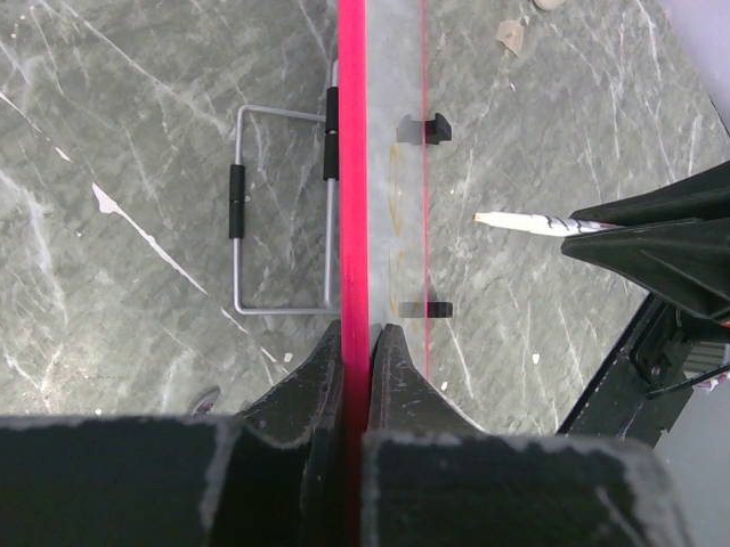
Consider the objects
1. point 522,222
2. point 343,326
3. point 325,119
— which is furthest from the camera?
point 325,119

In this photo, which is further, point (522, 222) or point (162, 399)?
point (162, 399)

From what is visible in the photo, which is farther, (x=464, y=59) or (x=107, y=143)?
(x=464, y=59)

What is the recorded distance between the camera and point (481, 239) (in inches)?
17.70

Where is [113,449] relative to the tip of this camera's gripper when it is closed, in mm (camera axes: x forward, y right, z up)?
(-116, -18, 7)

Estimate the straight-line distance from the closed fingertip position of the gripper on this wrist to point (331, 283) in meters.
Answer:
0.24

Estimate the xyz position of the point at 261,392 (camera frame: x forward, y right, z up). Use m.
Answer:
(0.366, -0.075, -0.088)

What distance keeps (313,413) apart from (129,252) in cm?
29.5

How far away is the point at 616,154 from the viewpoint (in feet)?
1.72

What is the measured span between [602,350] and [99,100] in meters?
0.50

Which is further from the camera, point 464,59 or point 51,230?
point 464,59

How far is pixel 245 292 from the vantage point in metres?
0.36

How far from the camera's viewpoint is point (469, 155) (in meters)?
0.45

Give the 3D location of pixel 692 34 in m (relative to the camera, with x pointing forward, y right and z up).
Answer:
(0.580, 0.403, 0.293)

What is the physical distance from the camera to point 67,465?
0.03 m

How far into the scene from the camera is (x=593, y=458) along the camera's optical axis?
0.104ft

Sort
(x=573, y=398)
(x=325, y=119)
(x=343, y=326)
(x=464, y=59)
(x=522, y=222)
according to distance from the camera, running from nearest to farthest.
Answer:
(x=343, y=326)
(x=522, y=222)
(x=325, y=119)
(x=464, y=59)
(x=573, y=398)

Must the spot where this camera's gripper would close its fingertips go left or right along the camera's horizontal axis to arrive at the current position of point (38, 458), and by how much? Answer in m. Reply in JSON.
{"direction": "left", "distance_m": 0.023}

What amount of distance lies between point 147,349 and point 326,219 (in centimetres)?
15.8

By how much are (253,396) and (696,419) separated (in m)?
0.52

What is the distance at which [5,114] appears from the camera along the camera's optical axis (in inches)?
12.15

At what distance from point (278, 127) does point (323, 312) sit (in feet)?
0.48

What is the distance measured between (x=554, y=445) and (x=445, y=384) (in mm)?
410

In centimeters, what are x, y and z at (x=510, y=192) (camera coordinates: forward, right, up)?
(46.4, 13.9, 7.8)

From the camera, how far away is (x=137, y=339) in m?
0.33

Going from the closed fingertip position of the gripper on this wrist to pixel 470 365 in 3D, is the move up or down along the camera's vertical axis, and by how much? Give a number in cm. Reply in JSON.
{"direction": "down", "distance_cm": 6.4}

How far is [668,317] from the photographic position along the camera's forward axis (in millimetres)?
537
